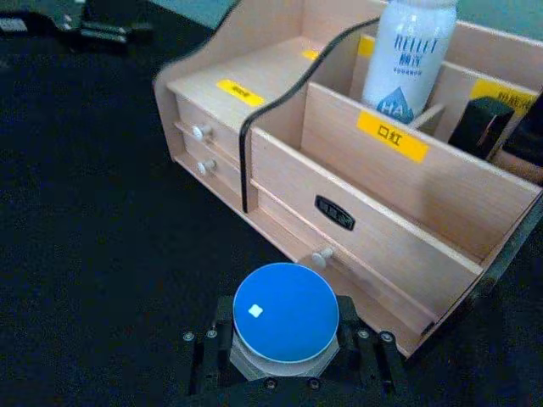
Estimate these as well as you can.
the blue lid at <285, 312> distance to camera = 152 millimeters.
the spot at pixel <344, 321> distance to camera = 147 millimeters.
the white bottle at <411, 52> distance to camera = 196 millimeters.
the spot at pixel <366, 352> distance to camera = 131 millimeters.
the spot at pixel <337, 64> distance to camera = 260 millimeters.
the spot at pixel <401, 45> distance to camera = 195 millimeters.
